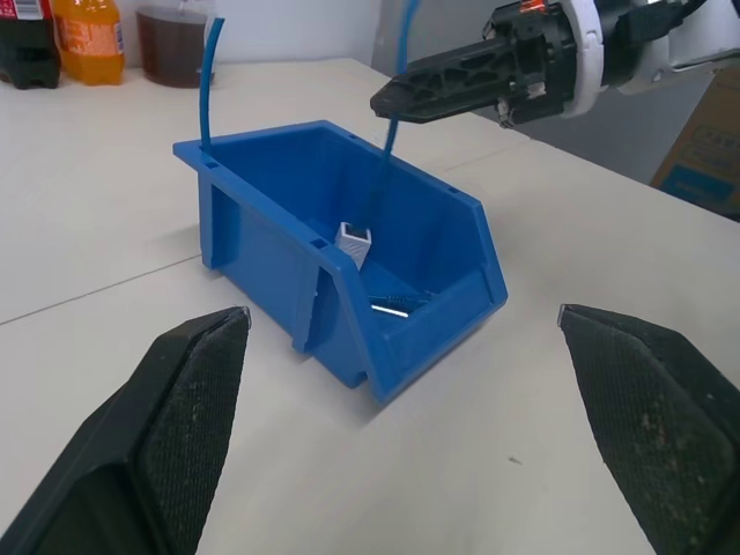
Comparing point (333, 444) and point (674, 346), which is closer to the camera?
point (674, 346)

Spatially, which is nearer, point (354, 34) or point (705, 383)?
point (705, 383)

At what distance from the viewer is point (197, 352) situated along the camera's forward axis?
7.5cm

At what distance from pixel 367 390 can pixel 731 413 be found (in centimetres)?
20.3

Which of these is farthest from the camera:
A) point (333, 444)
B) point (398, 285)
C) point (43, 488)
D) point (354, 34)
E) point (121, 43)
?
point (354, 34)

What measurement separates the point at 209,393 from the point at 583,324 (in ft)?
0.24

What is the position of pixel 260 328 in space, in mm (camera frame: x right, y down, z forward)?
(-66, 30, 275)

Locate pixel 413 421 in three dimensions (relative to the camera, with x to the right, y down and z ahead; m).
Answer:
(0.023, 0.075, 0.240)

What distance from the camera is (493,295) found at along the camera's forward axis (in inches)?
11.16

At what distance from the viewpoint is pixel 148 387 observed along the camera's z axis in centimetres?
6.7

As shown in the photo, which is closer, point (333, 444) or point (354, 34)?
point (333, 444)

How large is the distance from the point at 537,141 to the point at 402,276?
0.51m

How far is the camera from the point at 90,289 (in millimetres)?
277

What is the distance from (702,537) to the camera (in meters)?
0.06

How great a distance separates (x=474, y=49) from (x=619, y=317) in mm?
194

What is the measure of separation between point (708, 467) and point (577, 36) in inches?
9.42

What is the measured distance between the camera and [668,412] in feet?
0.22

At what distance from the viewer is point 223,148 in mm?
275

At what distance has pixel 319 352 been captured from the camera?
0.844ft

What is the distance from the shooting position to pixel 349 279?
20.7 cm

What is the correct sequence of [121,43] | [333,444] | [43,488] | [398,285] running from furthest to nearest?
[121,43] → [398,285] → [333,444] → [43,488]

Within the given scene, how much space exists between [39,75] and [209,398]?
0.59 m

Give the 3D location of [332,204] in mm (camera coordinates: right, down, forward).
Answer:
(-29, -58, 353)
